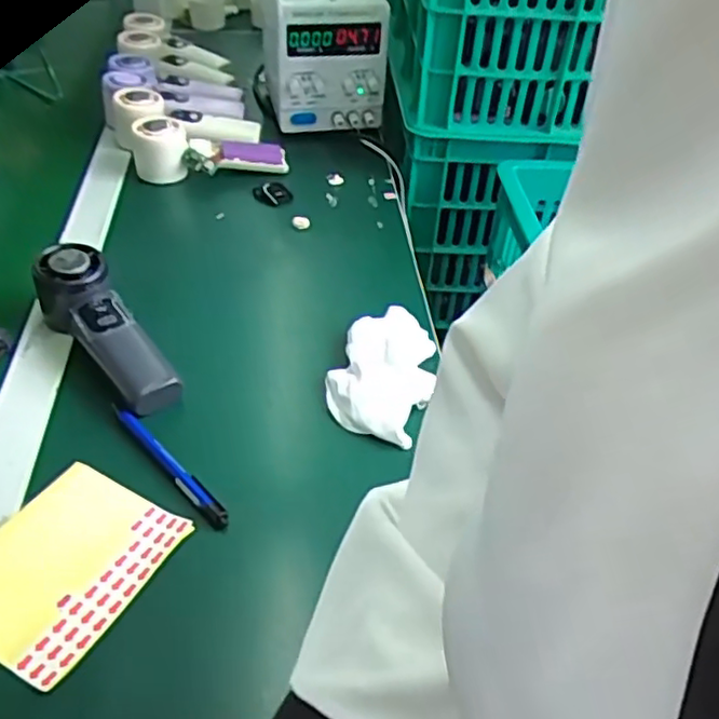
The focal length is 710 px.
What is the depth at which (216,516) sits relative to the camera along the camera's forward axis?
0.451 m

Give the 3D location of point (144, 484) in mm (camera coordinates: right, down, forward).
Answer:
(-143, 83, 469)

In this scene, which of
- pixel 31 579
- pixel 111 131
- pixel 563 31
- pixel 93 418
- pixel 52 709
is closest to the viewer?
pixel 52 709

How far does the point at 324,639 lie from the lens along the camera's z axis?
0.263 metres

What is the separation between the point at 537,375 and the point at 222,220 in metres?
0.623

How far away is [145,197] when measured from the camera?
0.734m

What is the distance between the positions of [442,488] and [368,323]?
31.9 centimetres

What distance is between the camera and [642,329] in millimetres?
133

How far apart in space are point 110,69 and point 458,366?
755 millimetres

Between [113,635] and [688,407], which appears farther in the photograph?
[113,635]

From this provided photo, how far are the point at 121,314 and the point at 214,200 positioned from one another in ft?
0.776

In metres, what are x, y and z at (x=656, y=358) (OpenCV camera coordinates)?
(0.055, 0.000, 0.131)

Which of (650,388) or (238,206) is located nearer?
(650,388)

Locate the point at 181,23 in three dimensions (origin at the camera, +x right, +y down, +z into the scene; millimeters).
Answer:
(-289, -548, 1153)

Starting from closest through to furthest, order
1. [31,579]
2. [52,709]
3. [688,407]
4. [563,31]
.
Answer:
[688,407]
[52,709]
[31,579]
[563,31]

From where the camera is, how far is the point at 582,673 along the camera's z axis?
0.391 ft

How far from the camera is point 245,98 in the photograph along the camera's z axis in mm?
901

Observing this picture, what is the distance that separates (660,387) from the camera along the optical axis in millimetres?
128

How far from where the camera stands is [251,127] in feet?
2.700

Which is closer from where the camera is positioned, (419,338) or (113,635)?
(113,635)

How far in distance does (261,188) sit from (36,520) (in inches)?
17.14

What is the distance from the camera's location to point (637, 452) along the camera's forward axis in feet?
0.410

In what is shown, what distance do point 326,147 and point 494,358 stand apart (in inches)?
25.21
